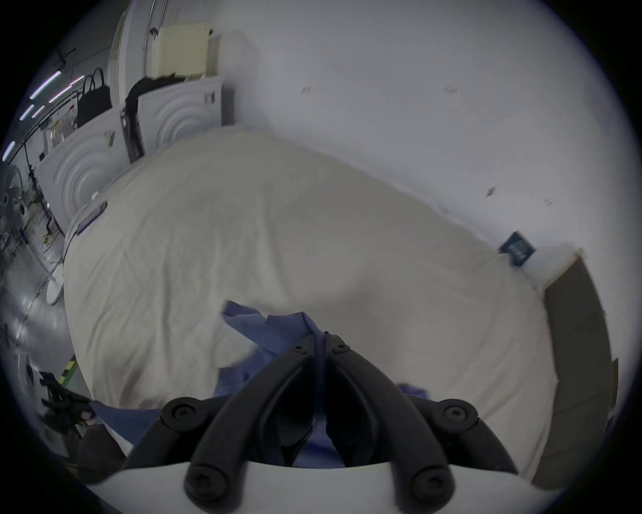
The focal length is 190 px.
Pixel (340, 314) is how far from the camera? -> Maybe 33.6 cm.
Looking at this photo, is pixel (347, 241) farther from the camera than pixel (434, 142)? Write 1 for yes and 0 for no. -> 0
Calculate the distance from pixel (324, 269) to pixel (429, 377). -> Just about 30.8 cm.
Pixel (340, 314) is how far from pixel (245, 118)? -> Roughly 140.8 cm.
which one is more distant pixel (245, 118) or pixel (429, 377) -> Pixel (245, 118) is the farther one.
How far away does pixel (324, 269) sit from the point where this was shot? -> Pixel (324, 269) sits about 39.0 cm away.
